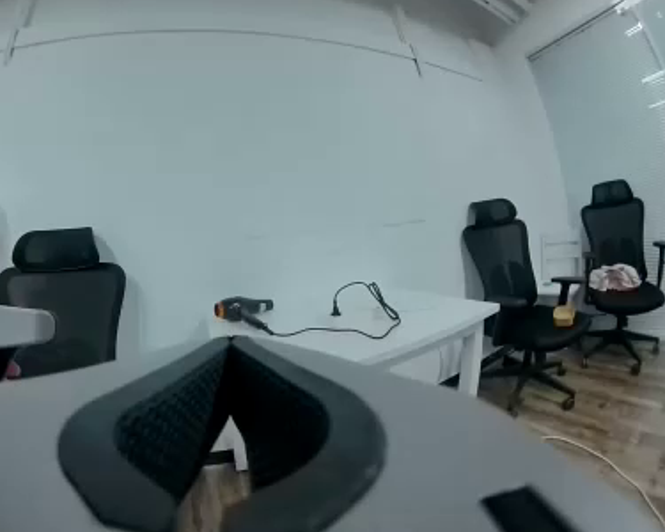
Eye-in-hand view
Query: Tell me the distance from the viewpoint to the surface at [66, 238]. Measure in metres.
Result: approximately 0.664 metres
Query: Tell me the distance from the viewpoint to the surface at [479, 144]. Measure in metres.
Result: approximately 1.885 metres
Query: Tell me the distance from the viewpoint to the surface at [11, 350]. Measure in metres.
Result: approximately 0.105 metres
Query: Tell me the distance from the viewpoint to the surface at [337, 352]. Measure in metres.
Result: approximately 0.708 metres
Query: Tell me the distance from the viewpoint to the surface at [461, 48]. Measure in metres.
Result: approximately 1.897 metres
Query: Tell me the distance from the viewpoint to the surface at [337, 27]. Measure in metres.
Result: approximately 1.295 metres
